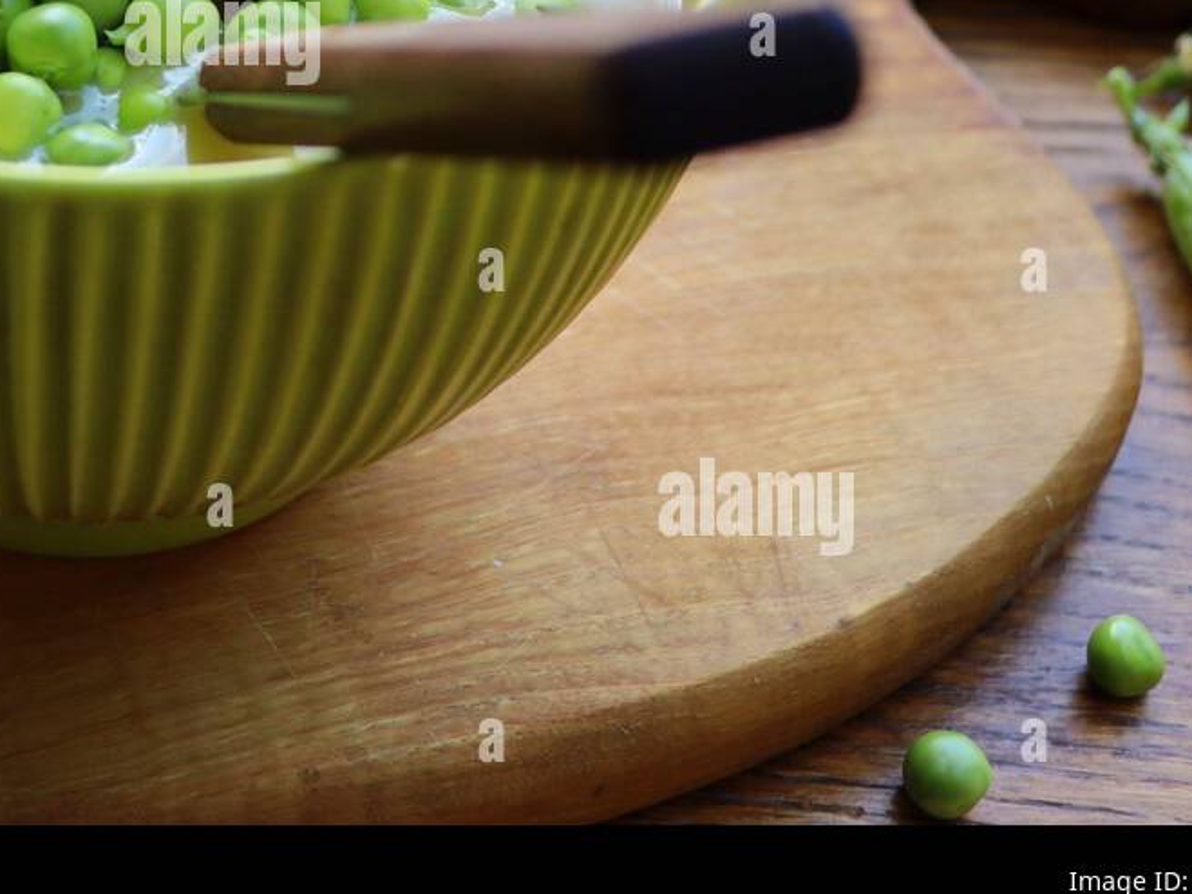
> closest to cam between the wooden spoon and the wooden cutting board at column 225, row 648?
wooden spoon
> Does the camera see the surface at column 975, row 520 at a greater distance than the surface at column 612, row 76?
Yes.
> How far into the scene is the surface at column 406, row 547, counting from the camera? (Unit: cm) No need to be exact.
41
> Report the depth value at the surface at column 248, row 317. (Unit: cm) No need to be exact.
34
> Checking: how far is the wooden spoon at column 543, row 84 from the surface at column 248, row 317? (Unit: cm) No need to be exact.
5
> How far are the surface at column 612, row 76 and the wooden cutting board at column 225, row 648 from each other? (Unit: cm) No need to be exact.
12
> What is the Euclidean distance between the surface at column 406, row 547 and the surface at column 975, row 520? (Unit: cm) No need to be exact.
7
